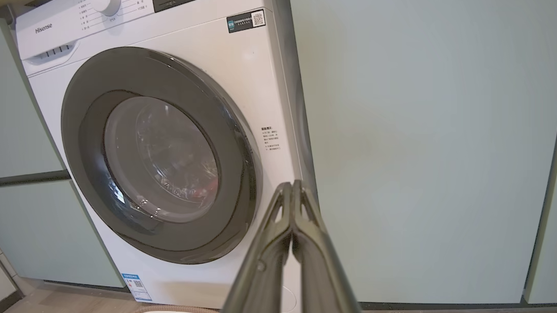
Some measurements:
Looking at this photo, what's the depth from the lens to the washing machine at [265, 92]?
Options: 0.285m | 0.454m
0.454m
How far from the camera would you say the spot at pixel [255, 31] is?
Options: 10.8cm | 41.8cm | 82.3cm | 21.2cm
41.8cm
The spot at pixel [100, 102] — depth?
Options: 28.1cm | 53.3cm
53.3cm
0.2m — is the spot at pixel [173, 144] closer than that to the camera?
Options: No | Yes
No
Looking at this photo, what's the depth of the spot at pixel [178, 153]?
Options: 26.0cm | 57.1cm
57.1cm
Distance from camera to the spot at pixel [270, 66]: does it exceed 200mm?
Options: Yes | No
Yes
